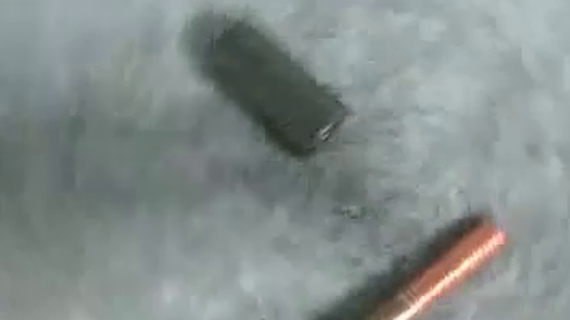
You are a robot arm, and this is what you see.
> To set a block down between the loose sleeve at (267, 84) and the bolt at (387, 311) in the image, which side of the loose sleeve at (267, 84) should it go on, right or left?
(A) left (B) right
B
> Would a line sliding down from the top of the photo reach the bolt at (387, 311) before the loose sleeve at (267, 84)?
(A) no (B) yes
A
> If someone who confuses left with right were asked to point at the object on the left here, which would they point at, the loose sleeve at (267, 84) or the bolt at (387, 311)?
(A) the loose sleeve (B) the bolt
B
